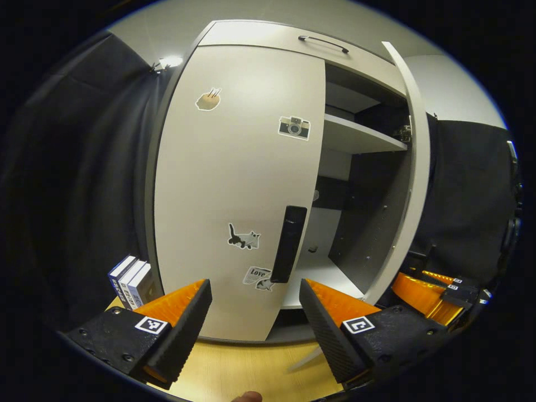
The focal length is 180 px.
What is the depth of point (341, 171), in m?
0.572
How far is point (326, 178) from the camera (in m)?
0.572
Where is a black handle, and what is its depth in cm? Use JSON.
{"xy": [294, 216], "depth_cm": 23.5}
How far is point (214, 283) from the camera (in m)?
0.292
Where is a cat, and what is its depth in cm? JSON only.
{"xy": [245, 240], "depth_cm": 27.5}
